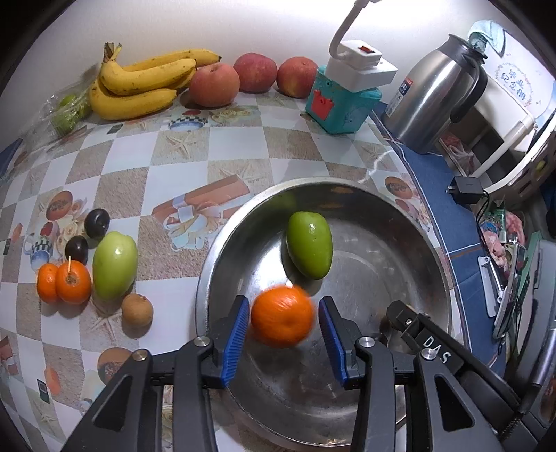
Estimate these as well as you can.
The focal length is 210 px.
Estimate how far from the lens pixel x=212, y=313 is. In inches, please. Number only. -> 4.9
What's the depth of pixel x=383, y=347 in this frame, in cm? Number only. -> 7.1
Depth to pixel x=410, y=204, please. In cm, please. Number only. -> 24.9
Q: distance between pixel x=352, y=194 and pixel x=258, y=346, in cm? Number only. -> 15.6
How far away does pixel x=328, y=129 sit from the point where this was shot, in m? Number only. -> 0.263
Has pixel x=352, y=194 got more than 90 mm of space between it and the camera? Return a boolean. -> true
